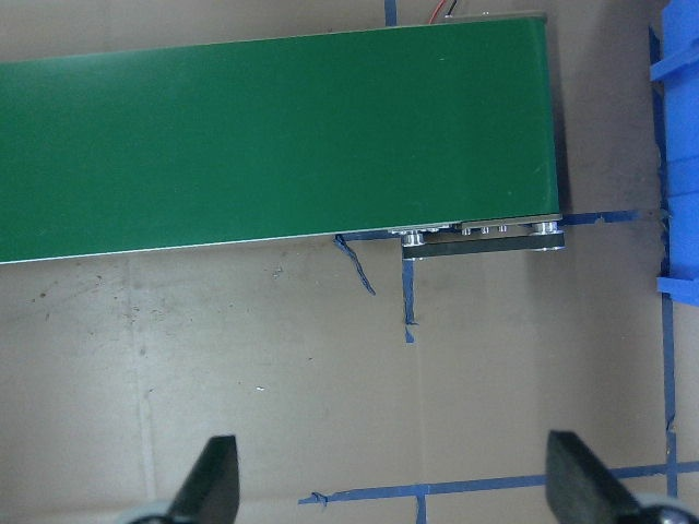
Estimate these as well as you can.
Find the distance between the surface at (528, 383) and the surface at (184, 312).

About 12.7 inches, straight-line.

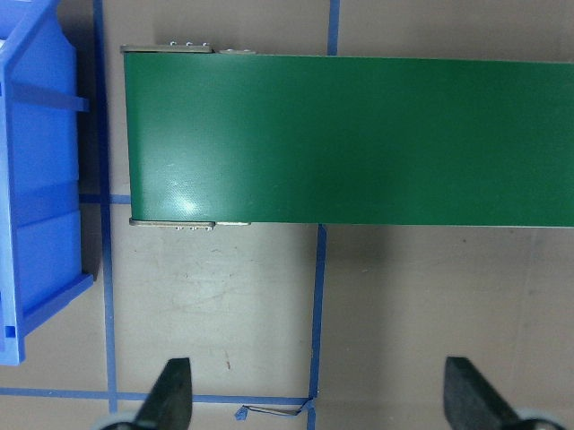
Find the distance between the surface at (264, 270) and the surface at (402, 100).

About 9.1 inches, straight-line.

